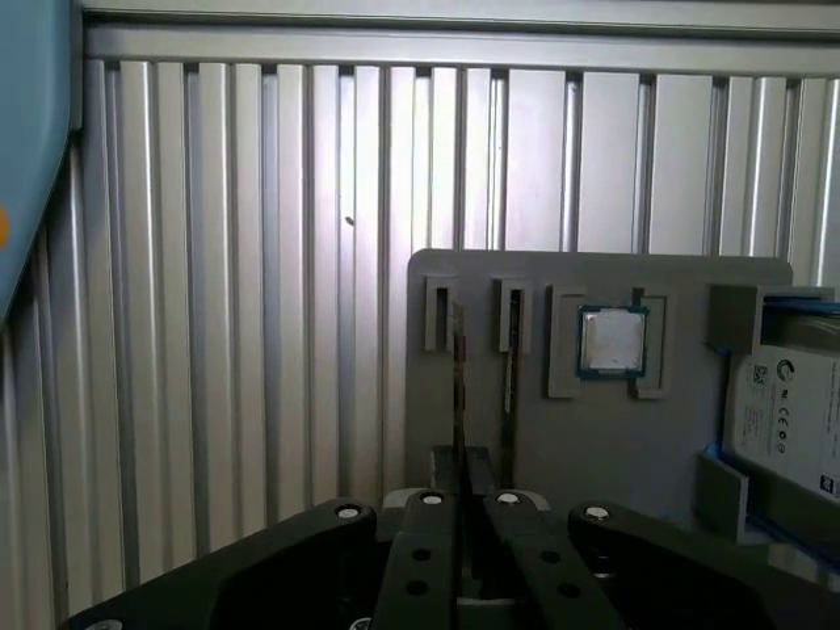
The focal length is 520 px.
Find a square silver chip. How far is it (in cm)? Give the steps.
Pixel: (614, 340)
Endpoints: (611, 377), (615, 307)
Size in the image = sqrt((615 - 611)**2 + (377 - 307)**2) = 70 px
Real size ~ 3.6 cm
Depth = focal length * real size / size in the image = 520 * 3.6 / 70 = 26.7 cm
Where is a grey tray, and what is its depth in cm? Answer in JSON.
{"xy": [591, 460], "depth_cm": 28.0}
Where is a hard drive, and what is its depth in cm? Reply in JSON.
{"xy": [788, 419], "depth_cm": 23.0}
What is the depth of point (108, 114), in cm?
26.3
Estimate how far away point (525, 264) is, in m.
0.27
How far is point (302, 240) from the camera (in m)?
0.27
